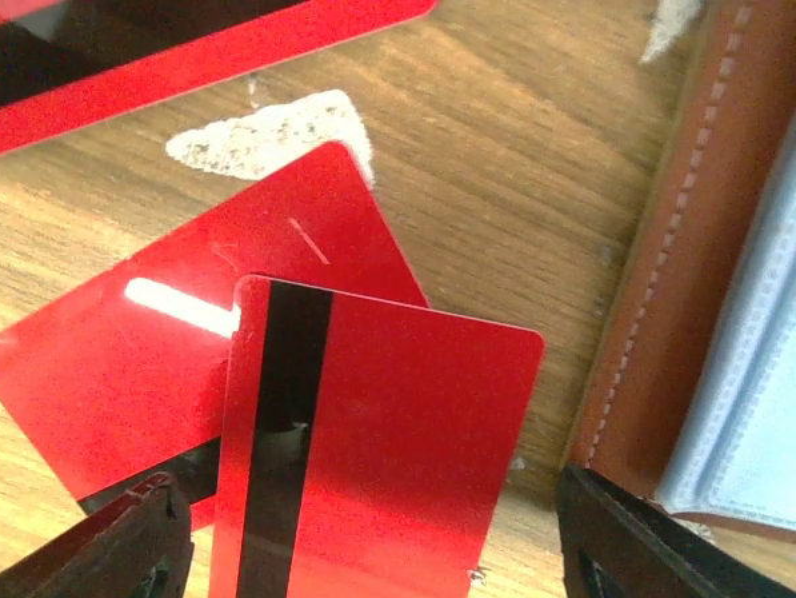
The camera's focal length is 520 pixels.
- After a left-right mirror of this image, would the pocketed red card seen at (36, 70) sit in the left or right half?
= right
- Treated as a south-up map, would the red credit card seen at (374, 413) lie to the north of the pocketed red card seen at (36, 70)?
= yes
- Placing cropped thumbnails of the pocketed red card seen at (36, 70) and the red credit card seen at (374, 413) side by side in their original left-to-right order, which would be at the right end, the pocketed red card seen at (36, 70) or the red credit card seen at (374, 413)?
= the red credit card
- Pulling a blind down over this picture from the top, which disappears first: the red credit card seen at (374, 413) or the pocketed red card seen at (36, 70)?
= the pocketed red card
